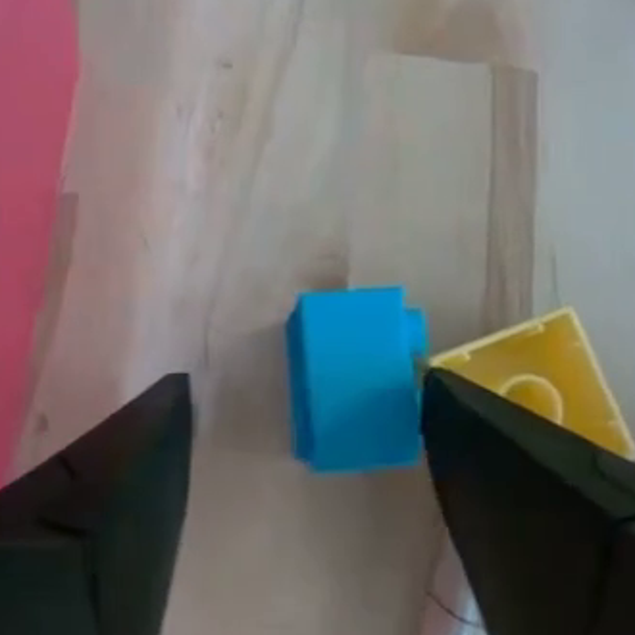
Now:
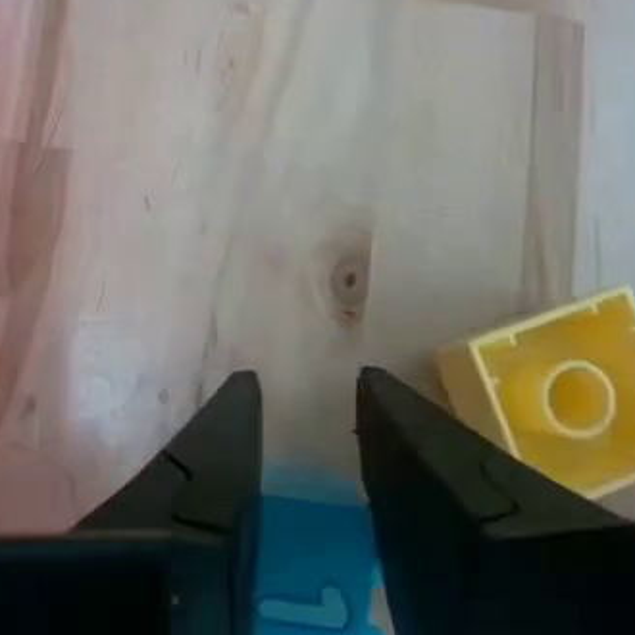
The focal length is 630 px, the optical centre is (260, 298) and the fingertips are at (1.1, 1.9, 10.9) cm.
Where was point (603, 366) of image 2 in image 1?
[550, 378]
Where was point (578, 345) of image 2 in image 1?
[526, 360]
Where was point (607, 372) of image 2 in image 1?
[554, 383]
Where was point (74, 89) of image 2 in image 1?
[75, 141]
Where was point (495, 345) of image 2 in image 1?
[452, 361]
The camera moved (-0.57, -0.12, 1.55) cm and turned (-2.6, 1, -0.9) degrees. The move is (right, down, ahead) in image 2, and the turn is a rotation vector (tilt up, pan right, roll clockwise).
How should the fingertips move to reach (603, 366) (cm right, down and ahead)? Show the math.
In image 1: (550, 378)
Lens distortion: small
Without the rotation = (550, 378) rotated by (2.6, -1, 0.9) degrees = (534, 353)
Shift in x = 534 - 603 = -69 px
Pixels from centre = 534 - 260 = 274 px
Depth = (focal length · move right - pixels from centre · move ahead) / shift = (630 · (-0.57) - 274 · 1.55) / (-69) = (-359.1 - 424.7) / (-69) = -783.8 / (-69) = 11.4 cm
Right of the camera = (x - centre x) · depth / focal length = (603 - 260) · 11.4 / 630 = 6.2 cm
Down from the camera = (y - centre y) · depth / focal length = (366 - 298) · 11.4 / 630 = 1.2 cm
From the fingertips = (right, down, depth) - fingertips = (6.2, 1.2, 11.4) - (1.1, 1.9, 10.9) = (5.1, -0.7, 0.5) cm
Between the fingers? no
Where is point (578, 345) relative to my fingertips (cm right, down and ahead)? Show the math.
In image 1: (526, 360)
Lens distortion: small
Without the rotation = (526, 360) rotated by (2.6, -1, 0.9) degrees = (511, 335)
Shift in x = 511 - 578 = -67 px
Pixels from centre = 511 - 260 = 251 px
Depth = (focal length · move right - pixels from centre · move ahead) / shift = (630 · (-0.57) - 251 · 1.55) / (-67) = (-359.1 - 389.05) / (-67) = -748.15 / (-67) = 11.2 cm
Right of the camera = (x - centre x) · depth / focal length = (578 - 260) · 11.2 / 630 = 5.7 cm
Down from the camera = (y - centre y) · depth / focal length = (345 - 298) · 11.2 / 630 = 0.8 cm
From the fingertips = (right, down, depth) - fingertips = (5.7, 0.8, 11.2) - (1.1, 1.9, 10.9) = (4.6, -1.1, 0.3) cm
Between the fingers? maybe
